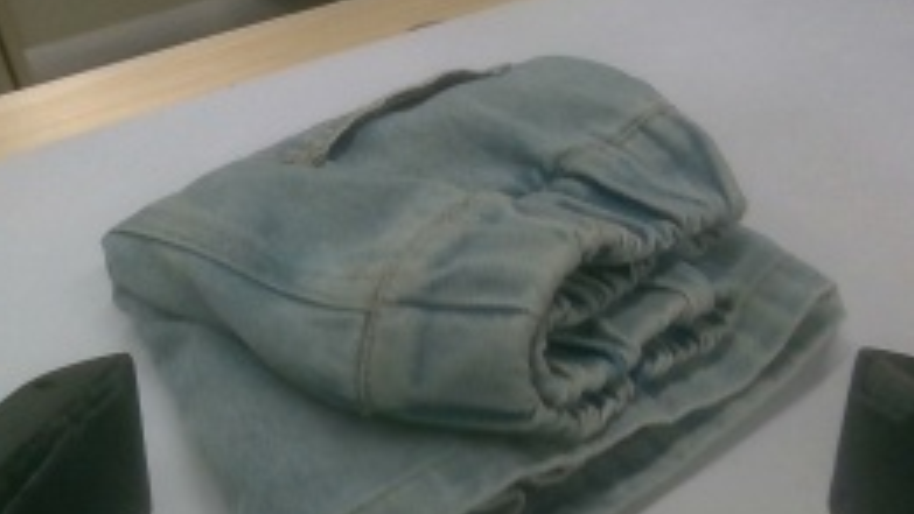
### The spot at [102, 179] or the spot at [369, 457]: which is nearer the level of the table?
the spot at [102, 179]

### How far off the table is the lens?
around 0.180 m

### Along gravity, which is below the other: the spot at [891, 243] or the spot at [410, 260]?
the spot at [891, 243]

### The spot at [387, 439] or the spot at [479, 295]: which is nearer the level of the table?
the spot at [387, 439]

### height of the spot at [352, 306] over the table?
around 0.046 m

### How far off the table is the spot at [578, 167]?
around 0.053 m

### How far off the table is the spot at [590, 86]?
around 0.056 m

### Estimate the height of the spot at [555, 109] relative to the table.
around 0.054 m

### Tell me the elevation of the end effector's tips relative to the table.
around 0.095 m

